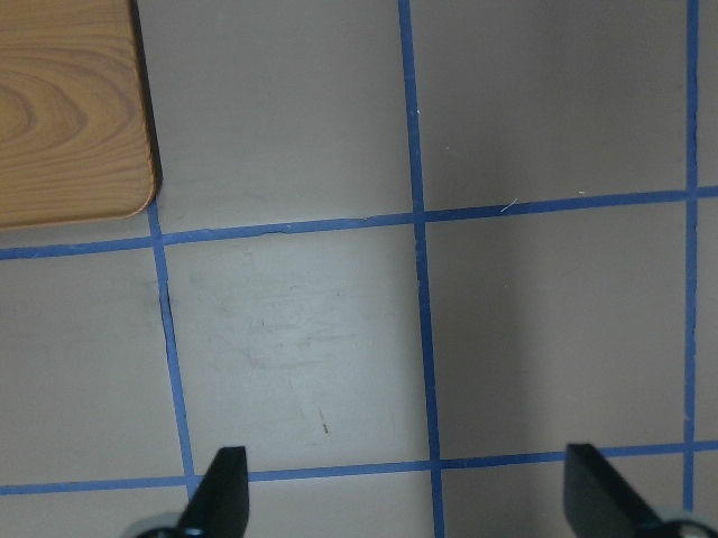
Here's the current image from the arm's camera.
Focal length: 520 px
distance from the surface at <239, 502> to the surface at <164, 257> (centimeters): 38.2
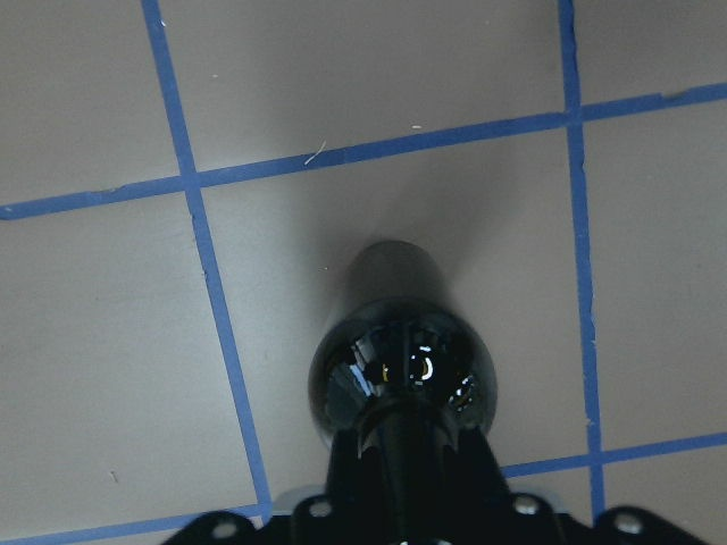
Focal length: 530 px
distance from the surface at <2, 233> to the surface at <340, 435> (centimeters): 30.0
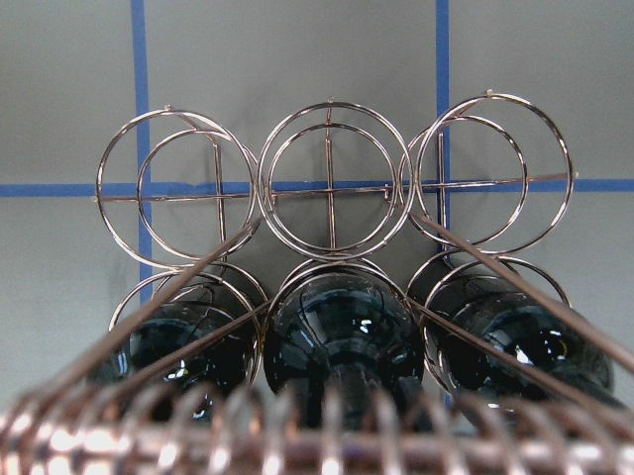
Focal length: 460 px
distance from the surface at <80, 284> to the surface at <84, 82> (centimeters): 16.1
